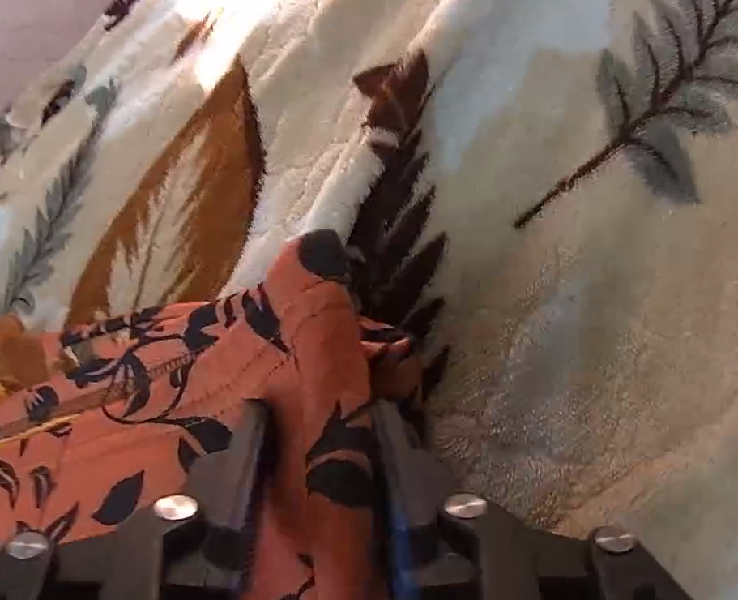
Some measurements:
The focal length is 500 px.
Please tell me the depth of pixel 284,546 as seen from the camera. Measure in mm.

Roughly 99mm.

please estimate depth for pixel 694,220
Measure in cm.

Roughly 10.9cm.

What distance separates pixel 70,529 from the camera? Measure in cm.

Roughly 13.7cm.

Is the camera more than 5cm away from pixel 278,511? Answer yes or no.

Yes.

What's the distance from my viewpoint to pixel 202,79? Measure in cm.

Roughly 22.9cm.

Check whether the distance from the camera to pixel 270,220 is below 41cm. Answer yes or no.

Yes.

